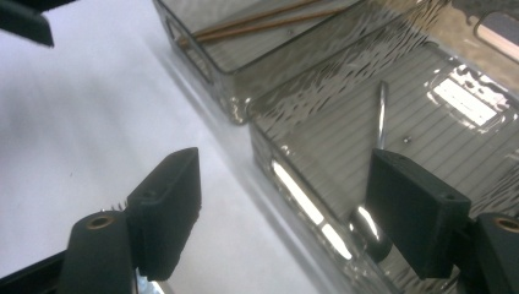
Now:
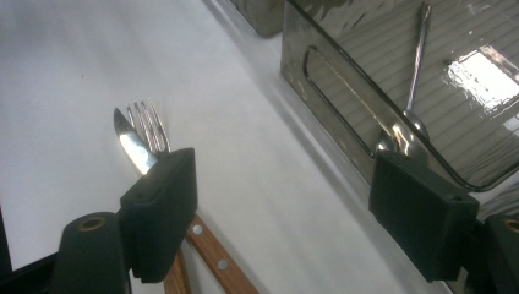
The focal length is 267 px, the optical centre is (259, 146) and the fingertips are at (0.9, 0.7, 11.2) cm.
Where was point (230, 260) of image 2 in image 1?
out of view
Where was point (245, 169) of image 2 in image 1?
[224, 262]
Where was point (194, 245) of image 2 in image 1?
out of view
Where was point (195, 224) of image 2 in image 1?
out of view
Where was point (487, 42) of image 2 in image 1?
[440, 116]
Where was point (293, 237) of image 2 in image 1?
out of view
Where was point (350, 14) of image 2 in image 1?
[316, 100]
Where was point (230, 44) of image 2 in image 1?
[207, 133]
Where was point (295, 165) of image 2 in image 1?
[271, 254]
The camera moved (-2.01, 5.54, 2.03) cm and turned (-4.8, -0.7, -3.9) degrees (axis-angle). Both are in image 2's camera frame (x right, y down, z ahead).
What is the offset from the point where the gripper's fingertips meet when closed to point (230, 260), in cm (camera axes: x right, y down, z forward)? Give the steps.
In image 1: out of view, so can't triangulate
Estimated depth ≈ 16.5 cm
Right of the camera = (x - centre x) * depth / focal length = (230 - 259) * 16.5 / 267 = -1.8 cm
Down from the camera = (y - centre y) * depth / focal length = (260 - 146) * 16.5 / 267 = 7.0 cm
From the fingertips = (right, down, depth) - fingertips = (-1.8, 7.0, 16.5) - (0.9, 0.7, 11.2) = (-2.7, 6.3, 5.3) cm
Would closing now pinch that exact spot? no
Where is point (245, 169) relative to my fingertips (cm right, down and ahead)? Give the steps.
In image 1: (224, 262)
Lens distortion: small
Without the rotation = (224, 262) rotated by (4.8, 0.7, 3.9) degrees = (222, 234)
Disparity in y = 234 - 169 = 65 px
Pixels from centre = 234 - 146 = 88 px
Depth = (focal length * move down - pixels from centre * move ahead) / disparity = (267 * 5.54 - 88 * 2.03) / 65 = (1479.18 - 178.64) / 65 = 1300.54 / 65 = 20.0 cm
Right of the camera = (x - centre x) * depth / focal length = (245 - 259) * 20.0 / 267 = -1.0 cm
Down from the camera = (y - centre y) * depth / focal length = (169 - 146) * 20.0 / 267 = 1.7 cm
From the fingertips = (right, down, depth) - fingertips = (-1.0, 1.7, 20.0) - (0.9, 0.7, 11.2) = (-1.9, 1.0, 8.8) cm
Would closing now pinch that exact spot? no
